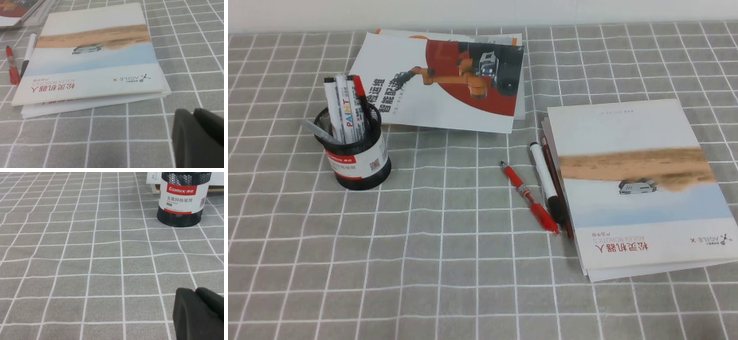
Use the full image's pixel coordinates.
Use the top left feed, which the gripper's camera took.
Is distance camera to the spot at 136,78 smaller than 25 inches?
Yes
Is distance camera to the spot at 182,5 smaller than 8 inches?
No
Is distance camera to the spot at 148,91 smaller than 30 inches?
Yes
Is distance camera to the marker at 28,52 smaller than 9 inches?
No
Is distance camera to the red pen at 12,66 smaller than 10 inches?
No
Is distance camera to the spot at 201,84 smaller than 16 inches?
Yes
